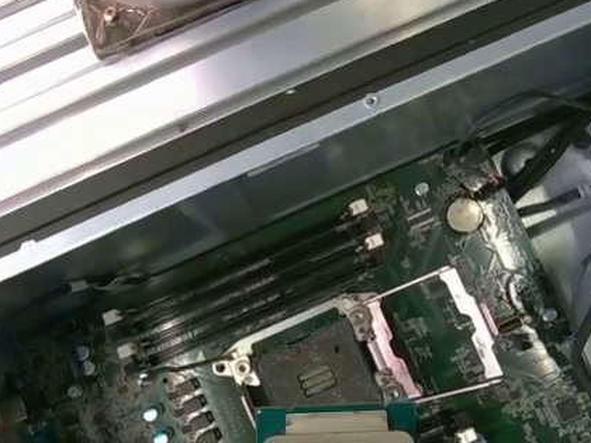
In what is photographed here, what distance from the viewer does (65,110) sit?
364mm

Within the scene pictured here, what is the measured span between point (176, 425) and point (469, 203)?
0.206 meters

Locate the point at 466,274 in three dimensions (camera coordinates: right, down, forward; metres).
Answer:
(0.097, 0.030, 0.313)

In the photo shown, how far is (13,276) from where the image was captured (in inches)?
6.86

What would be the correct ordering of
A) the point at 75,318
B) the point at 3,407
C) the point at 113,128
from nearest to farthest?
the point at 3,407 < the point at 75,318 < the point at 113,128

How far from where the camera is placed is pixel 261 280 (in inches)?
12.42

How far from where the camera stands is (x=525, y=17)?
0.177 metres

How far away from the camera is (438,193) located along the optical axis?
0.321 metres

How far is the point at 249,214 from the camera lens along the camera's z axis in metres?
0.284

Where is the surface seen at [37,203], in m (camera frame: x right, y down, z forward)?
(-0.080, -0.006, 0.175)

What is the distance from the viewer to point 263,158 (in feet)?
0.575

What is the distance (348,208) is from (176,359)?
0.128m

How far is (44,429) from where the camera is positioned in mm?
305

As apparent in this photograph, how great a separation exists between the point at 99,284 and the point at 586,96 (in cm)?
29.1

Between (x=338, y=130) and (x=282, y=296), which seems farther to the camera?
(x=282, y=296)

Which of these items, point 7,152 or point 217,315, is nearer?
point 217,315

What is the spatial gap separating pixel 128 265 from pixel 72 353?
67mm

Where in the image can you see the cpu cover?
(443, 326)
